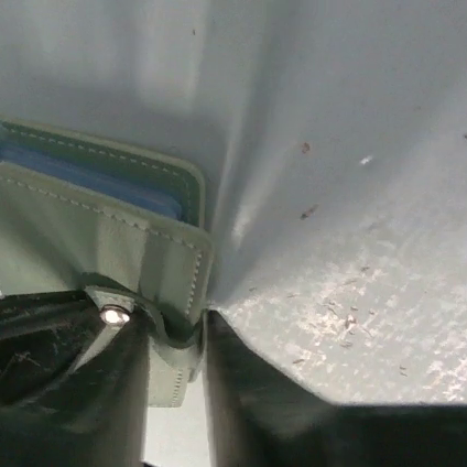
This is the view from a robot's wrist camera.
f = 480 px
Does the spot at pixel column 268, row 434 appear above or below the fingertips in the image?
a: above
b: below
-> b
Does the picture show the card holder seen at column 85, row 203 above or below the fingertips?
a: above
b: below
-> a
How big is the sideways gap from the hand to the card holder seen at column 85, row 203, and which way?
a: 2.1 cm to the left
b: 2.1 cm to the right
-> a
